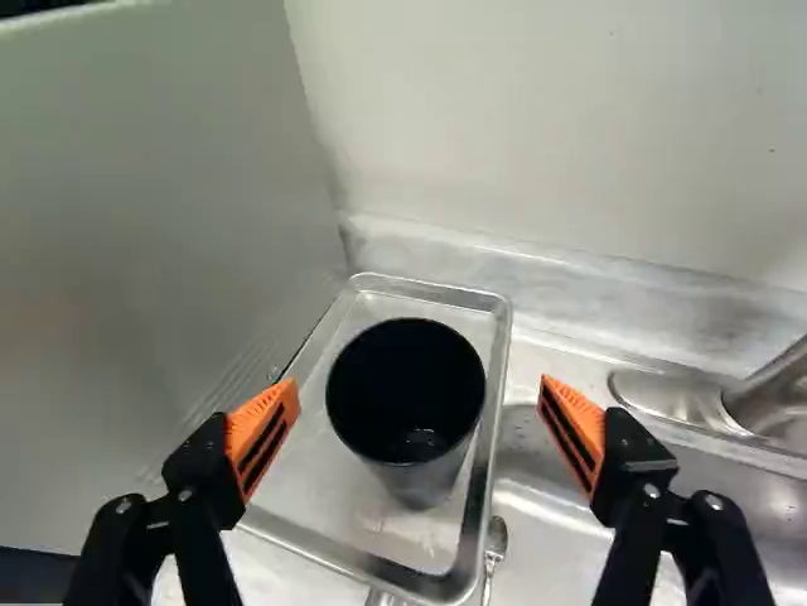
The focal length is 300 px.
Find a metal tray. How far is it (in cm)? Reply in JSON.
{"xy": [320, 505], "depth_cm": 27.0}
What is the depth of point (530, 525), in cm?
42.4
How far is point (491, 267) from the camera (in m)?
0.385
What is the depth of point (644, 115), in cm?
25.2
